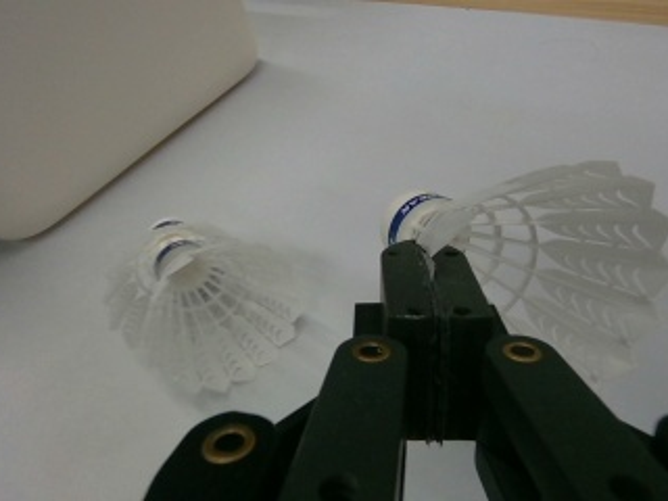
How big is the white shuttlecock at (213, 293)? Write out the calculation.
Physical size ≈ 7.6 cm
Opposite edges: (152, 364), (256, 244)
Apparent size = sqrt((256 - 152)^2 + (364 - 244)^2) = 159 px
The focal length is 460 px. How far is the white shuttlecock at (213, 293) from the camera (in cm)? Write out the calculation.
Depth = focal length * physical size / apparent size = 460 * 7.6 / 159 = 22.0 cm
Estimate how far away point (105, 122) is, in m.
0.292
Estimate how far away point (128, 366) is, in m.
0.212
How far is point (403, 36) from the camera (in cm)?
35.8
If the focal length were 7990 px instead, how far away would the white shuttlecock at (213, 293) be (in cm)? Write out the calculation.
Depth = focal length * physical size / apparent size = 7990 * 7.6 / 159 = 381.9 cm
